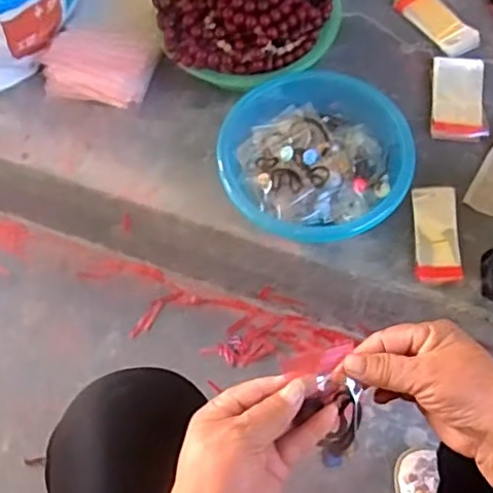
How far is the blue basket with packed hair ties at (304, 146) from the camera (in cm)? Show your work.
Edges: (215, 156), (416, 156)
Real size ~ 24.7 cm
Size in the image = 416 - 215 = 201 px
Focal length ~ 630 px
Distance from the camera = focal length * real size / size in the image = 630 * 24.7 / 201 = 77.4 cm
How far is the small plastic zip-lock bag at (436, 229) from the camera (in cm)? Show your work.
Edges: (434, 186), (440, 284)
Real size ~ 12.1 cm
Size in the image = sqrt((440 - 434)**2 + (284 - 186)**2) = 98 px
Distance from the camera = focal length * real size / size in the image = 630 * 12.1 / 98 = 77.8 cm
